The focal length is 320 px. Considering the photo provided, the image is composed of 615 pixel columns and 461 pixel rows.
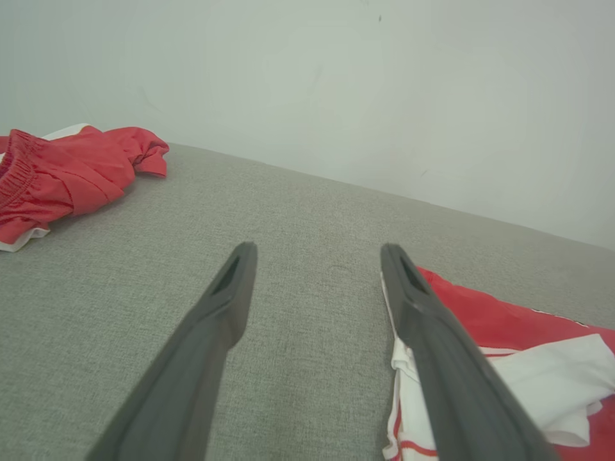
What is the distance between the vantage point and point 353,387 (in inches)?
8.12

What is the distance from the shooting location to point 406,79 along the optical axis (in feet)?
1.869

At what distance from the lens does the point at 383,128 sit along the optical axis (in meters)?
0.618

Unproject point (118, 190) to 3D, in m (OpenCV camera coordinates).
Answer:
(-0.180, -0.038, 0.294)

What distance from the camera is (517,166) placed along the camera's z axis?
2.144 feet

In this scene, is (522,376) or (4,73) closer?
(522,376)

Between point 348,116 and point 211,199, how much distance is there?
374mm

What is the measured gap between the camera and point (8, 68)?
22.61 inches

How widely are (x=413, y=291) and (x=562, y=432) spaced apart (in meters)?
0.194

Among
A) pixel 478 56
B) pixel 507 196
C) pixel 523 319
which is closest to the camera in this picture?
pixel 523 319

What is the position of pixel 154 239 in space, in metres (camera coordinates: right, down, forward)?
(-0.134, 0.008, 0.272)

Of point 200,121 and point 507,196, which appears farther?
point 507,196

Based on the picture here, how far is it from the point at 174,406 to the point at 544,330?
0.282m

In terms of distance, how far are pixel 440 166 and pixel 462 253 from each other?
35.0 cm

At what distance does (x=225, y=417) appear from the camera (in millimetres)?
180

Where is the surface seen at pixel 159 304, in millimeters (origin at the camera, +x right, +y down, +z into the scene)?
(-106, 52, 223)

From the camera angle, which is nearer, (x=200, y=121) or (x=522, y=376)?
(x=522, y=376)

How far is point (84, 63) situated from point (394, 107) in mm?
595

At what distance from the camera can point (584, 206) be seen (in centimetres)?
70.0

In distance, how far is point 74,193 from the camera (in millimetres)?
255

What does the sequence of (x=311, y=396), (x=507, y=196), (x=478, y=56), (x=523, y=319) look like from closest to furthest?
(x=311, y=396), (x=523, y=319), (x=478, y=56), (x=507, y=196)

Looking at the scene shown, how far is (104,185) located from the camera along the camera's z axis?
0.282 metres

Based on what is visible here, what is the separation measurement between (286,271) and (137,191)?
0.189m
